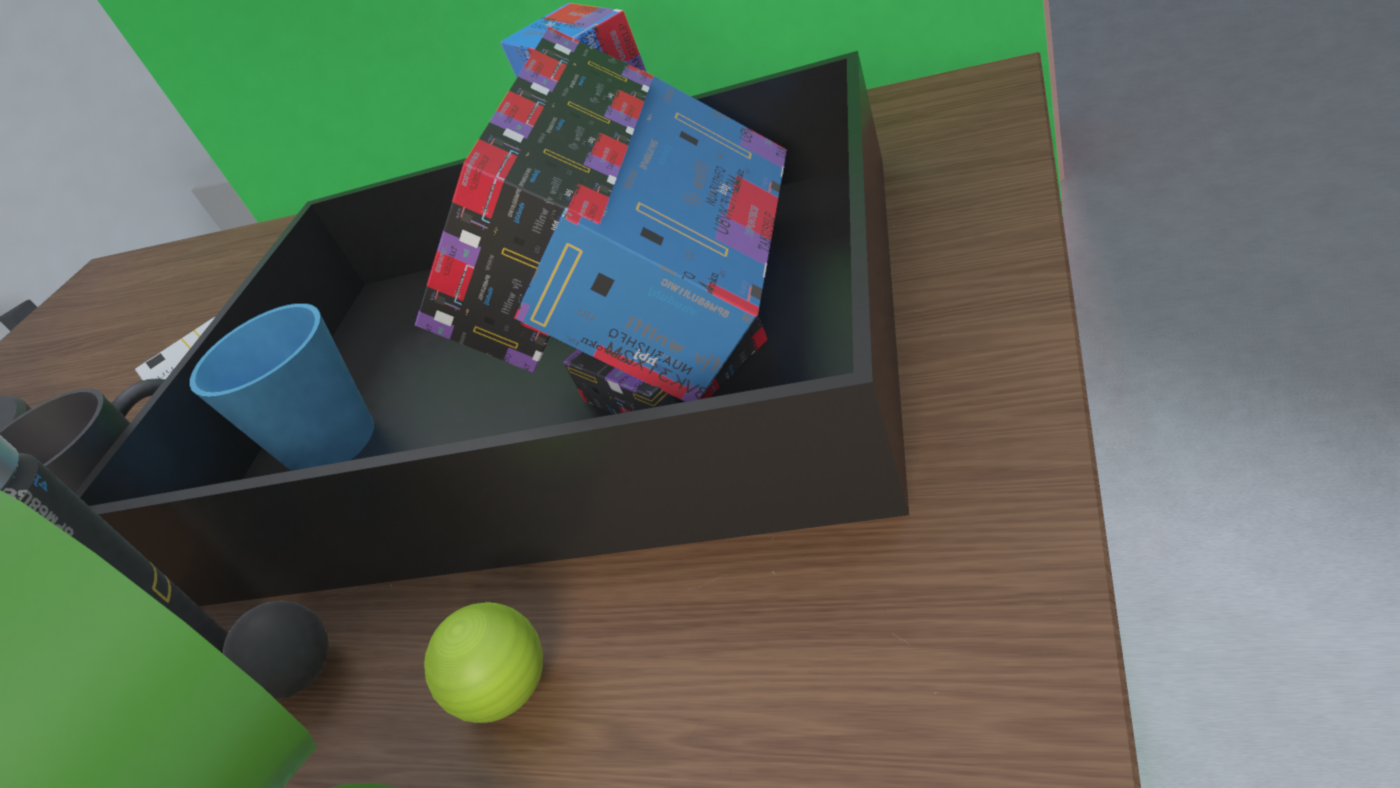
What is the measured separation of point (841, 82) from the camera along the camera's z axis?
22.36 inches

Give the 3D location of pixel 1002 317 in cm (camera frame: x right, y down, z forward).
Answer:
(14.7, -3.7, 45.7)

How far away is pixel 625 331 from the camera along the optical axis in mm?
434

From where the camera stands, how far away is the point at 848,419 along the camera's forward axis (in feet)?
1.16

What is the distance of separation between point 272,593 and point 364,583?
0.06m

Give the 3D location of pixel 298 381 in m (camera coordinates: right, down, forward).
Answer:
(-0.214, -0.007, 0.499)

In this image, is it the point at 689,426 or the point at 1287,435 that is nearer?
the point at 689,426

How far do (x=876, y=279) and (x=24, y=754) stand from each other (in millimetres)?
343

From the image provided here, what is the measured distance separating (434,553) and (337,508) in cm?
4.8

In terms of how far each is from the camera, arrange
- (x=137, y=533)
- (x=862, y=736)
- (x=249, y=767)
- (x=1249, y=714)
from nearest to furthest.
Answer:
1. (x=249, y=767)
2. (x=862, y=736)
3. (x=137, y=533)
4. (x=1249, y=714)

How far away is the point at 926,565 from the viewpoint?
36.5 centimetres

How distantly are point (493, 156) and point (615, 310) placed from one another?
0.280 feet

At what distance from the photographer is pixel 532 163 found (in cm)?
41.8

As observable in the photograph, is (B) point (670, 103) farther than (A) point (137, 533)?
Yes

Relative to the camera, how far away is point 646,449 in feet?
1.24

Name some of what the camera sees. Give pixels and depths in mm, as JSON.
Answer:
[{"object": "box", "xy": [529, 191], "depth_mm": 403}]

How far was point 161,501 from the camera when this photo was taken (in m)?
0.44

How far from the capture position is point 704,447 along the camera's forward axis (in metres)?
0.37
